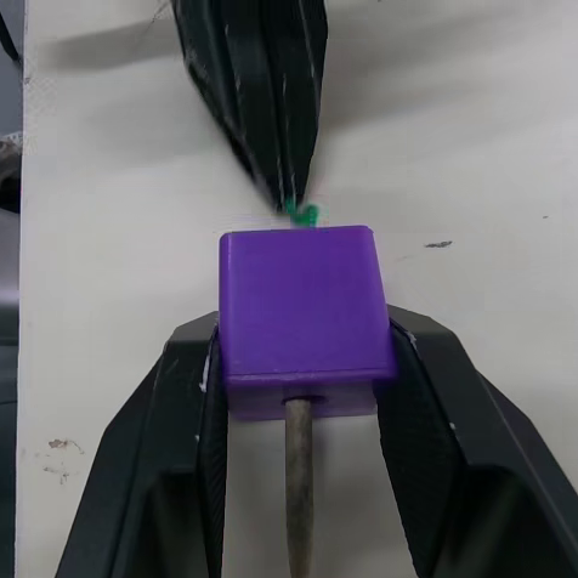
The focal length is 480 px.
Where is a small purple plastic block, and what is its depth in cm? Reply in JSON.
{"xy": [304, 318], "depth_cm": 8.2}
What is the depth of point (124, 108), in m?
0.136
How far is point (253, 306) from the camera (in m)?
0.083
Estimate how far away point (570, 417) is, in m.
0.093
